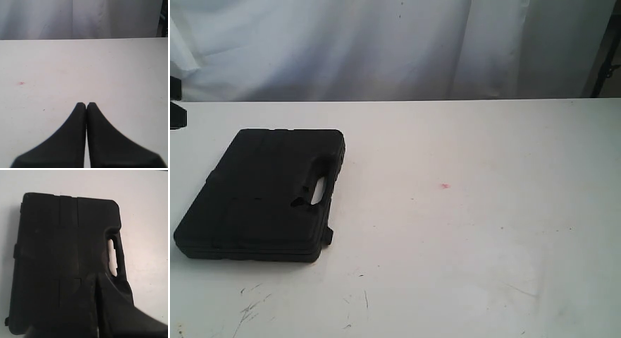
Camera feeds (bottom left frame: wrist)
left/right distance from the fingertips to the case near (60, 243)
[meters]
It comes to 0.065 m to the left.
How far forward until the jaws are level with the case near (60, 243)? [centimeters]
I'd say 20.0 cm.
